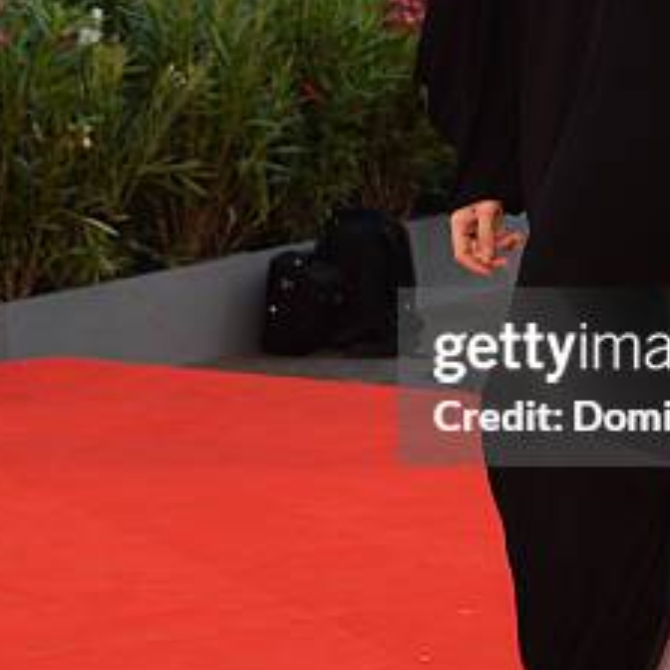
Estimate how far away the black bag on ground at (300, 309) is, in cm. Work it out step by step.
Edges: (300, 248), (300, 358)
Actual size ≈ 35.4 cm
Apparent size = 358 - 248 = 110 px
Focal length ≈ 3440 px
Distance from the camera = focal length · actual size / apparent size = 3440 · 35.4 / 110 = 1107.1 cm
